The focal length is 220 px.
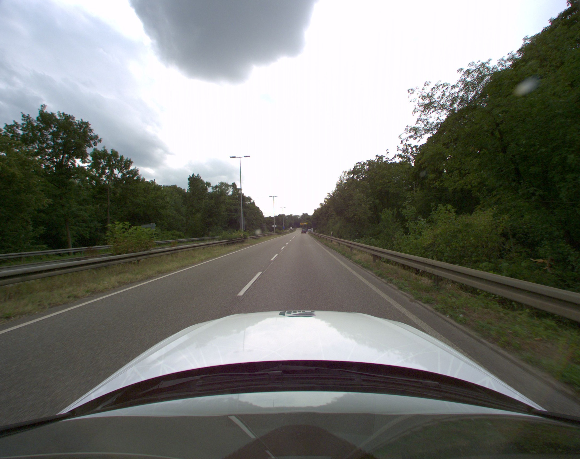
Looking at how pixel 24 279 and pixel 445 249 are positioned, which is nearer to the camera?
pixel 24 279

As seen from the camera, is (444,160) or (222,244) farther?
(222,244)

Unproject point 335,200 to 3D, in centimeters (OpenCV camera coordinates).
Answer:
(512, -337, 2711)

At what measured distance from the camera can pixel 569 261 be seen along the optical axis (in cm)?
496

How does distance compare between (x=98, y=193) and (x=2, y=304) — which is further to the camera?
(x=98, y=193)

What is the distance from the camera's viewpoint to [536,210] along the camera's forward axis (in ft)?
20.2

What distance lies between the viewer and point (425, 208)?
29.0 m

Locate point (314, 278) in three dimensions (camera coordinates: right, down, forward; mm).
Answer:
(643, 1556, 6862)

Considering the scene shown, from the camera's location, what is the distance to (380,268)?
7.37m

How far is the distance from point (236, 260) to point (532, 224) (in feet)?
38.6

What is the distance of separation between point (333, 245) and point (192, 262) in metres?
10.7

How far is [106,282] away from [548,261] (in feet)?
38.8

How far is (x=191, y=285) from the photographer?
20.2ft

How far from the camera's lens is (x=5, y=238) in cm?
1676

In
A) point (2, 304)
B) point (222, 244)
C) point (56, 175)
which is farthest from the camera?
point (56, 175)

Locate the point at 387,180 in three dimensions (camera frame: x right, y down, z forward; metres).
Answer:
(12.67, -6.35, 29.33)

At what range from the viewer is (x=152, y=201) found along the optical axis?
41.1 meters

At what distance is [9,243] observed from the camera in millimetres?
17052

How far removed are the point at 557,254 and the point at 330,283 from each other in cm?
599

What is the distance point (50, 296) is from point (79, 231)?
33.0 metres

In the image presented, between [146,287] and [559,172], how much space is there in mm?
10752

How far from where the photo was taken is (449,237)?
875cm

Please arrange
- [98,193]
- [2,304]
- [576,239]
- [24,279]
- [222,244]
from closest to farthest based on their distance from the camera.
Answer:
[2,304]
[24,279]
[576,239]
[222,244]
[98,193]
